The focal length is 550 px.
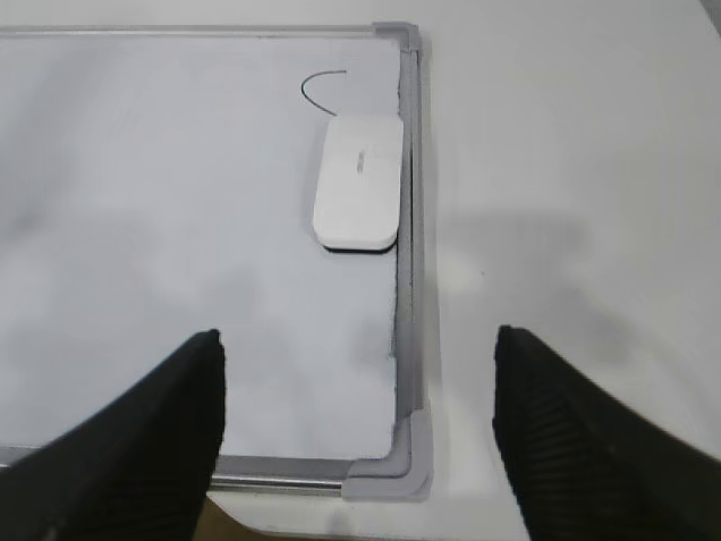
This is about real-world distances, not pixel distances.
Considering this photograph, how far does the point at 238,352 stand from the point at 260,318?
0.092 feet

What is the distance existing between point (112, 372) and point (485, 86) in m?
0.402

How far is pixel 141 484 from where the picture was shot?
0.080 m

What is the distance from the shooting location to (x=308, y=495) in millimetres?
316

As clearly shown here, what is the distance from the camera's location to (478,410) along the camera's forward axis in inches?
13.97

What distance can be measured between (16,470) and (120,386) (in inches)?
12.35

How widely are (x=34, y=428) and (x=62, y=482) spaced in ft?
1.082

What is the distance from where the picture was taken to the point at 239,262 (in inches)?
16.30

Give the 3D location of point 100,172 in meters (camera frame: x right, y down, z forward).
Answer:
(-0.220, -0.083, 0.471)

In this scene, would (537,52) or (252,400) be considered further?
(537,52)

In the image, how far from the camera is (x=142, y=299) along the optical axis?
398 millimetres

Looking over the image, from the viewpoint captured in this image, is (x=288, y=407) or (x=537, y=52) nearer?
(x=288, y=407)

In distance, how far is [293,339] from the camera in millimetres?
374

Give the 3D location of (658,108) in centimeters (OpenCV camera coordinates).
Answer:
(26.9, -14.7, 50.0)

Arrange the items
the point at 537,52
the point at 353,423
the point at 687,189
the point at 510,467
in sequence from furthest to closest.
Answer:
the point at 537,52 > the point at 687,189 > the point at 353,423 > the point at 510,467

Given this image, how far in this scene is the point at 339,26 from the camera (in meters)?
0.573

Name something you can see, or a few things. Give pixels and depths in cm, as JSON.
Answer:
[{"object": "eraser", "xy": [358, 180], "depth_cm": 45.2}]

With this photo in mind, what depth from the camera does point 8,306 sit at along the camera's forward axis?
398 mm
